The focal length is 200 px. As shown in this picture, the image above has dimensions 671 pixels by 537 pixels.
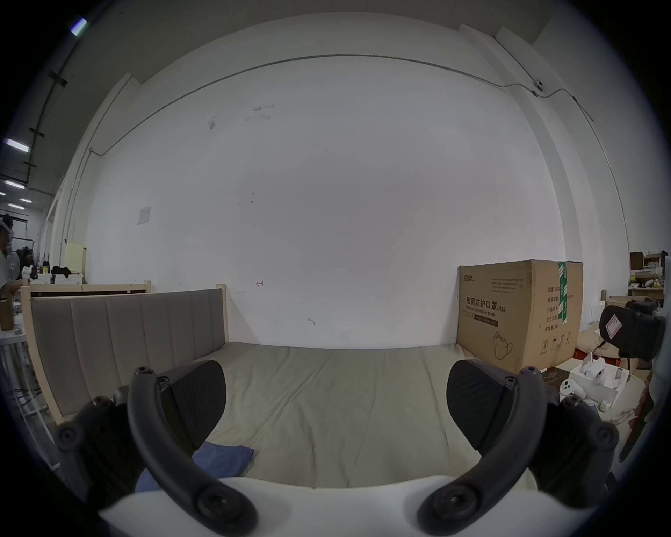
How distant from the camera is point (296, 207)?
1188 millimetres

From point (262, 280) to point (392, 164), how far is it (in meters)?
1.134

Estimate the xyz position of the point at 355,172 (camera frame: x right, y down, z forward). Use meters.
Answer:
(0.127, -0.621, 1.174)

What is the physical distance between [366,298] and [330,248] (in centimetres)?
36.1

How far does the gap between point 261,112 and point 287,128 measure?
36.4 centimetres

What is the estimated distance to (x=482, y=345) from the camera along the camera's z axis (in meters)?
0.798

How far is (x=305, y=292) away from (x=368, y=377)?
0.611 meters

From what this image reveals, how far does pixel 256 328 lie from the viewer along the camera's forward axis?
1174 millimetres

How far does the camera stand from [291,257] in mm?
1178

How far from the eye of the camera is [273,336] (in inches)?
45.89

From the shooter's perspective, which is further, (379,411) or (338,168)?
(338,168)

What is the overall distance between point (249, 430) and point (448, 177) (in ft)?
5.415

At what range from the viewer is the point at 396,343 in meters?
1.119

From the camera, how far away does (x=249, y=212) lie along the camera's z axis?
1.207m

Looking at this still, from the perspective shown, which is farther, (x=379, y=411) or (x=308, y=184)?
(x=308, y=184)

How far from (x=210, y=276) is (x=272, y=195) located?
2.301 ft

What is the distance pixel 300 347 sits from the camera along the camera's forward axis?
1.150m

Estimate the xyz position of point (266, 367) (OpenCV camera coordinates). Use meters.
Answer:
(-0.323, 0.460, 0.824)

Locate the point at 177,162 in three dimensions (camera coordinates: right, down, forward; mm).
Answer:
(-1468, -994, 1279)

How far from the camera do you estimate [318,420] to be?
0.476 metres
